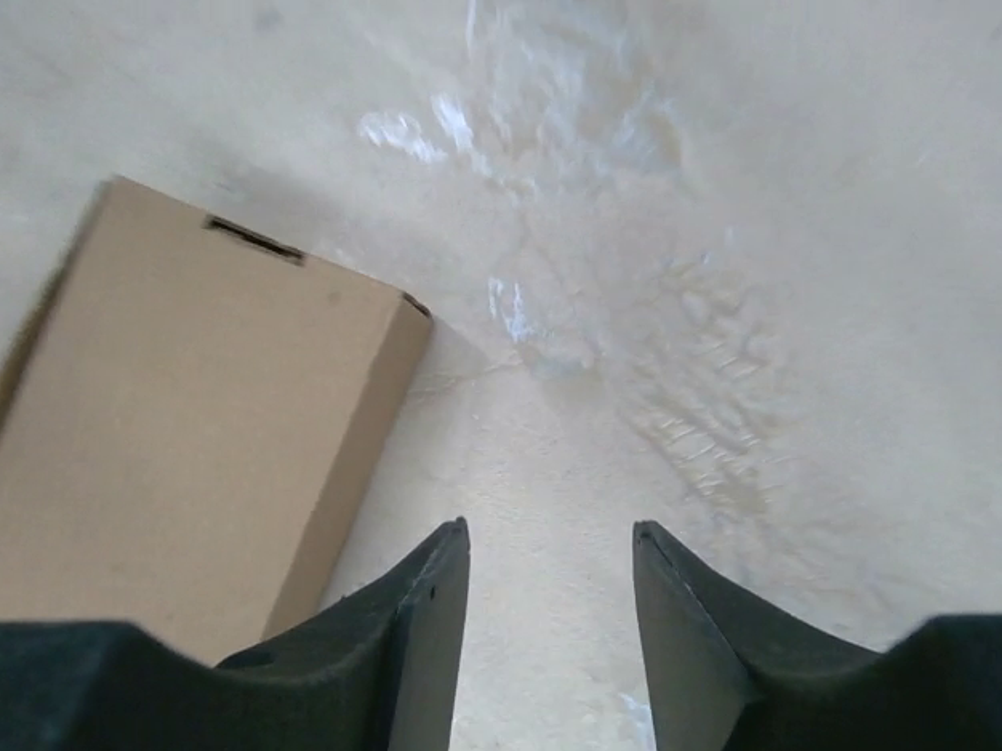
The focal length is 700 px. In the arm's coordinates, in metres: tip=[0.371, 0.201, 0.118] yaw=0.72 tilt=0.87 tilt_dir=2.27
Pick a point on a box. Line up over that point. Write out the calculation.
Box: pixel (154, 490)
Where the gripper would land: (541, 529)
Error right in the image ≈ -0.109 m
Error up in the image ≈ 0.014 m
Image right, in the arm's axes = (cos(yaw), sin(yaw)) = (cos(0.72), sin(0.72)) = (0.752, 0.659)
Image up, in the arm's axes = (-sin(yaw), cos(yaw)) = (-0.659, 0.752)
Move = error right × image right + error up × image up = -0.109 × (0.752, 0.659) + 0.014 × (-0.659, 0.752) = (-0.091, -0.061) m
Goal = tip + move = (0.371, 0.201) + (-0.091, -0.061) = (0.280, 0.140) m
Distance to move = √((-0.091)² + (-0.061)²) = 0.110 m
Already lined up (within 0.02 m)? 0.110 ≥ 0.02, so no
